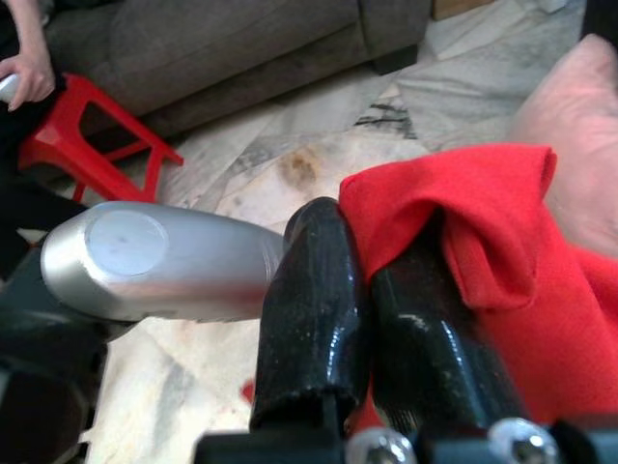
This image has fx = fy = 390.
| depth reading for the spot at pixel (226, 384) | 92.4 cm |
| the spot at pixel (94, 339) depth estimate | 25.0 cm |
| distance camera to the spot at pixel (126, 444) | 95.1 cm |
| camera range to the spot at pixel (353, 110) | 119.5 cm |
